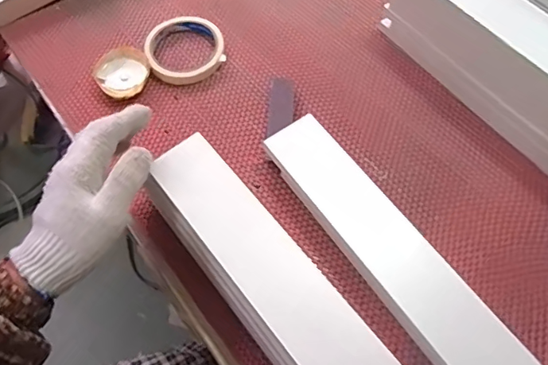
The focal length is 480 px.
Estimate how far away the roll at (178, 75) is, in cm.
57.8
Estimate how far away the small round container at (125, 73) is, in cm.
56.3
